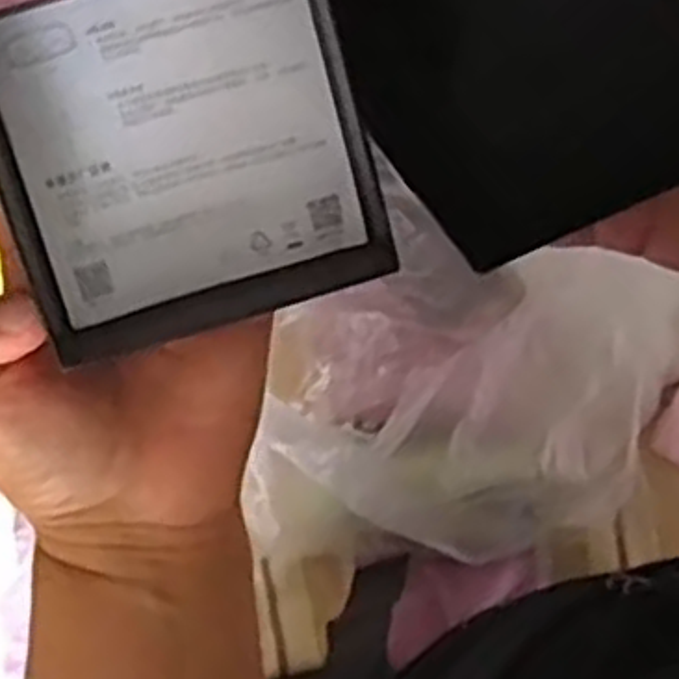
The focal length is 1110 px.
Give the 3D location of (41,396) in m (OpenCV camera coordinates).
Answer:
(-0.084, 0.016, 0.310)

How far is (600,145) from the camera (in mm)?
299

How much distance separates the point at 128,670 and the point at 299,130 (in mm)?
160

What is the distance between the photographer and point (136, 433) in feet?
1.04

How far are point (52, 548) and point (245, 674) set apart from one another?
6.6 centimetres

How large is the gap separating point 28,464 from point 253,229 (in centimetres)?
9.3

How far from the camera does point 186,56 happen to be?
0.989ft

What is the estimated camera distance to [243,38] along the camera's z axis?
0.987 feet

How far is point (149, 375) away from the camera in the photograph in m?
0.32

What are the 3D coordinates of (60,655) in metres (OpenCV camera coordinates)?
(-0.080, 0.089, 0.320)

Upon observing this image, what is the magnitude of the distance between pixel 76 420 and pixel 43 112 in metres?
0.09

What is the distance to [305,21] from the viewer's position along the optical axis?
0.30 meters

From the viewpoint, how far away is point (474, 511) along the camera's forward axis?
0.68 metres

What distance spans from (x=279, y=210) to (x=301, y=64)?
0.142 ft

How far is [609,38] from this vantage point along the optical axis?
0.28 meters

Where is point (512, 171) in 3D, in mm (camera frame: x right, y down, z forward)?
(49, -48, 315)

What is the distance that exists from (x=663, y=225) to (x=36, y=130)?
0.628 feet

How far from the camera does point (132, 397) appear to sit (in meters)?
0.32
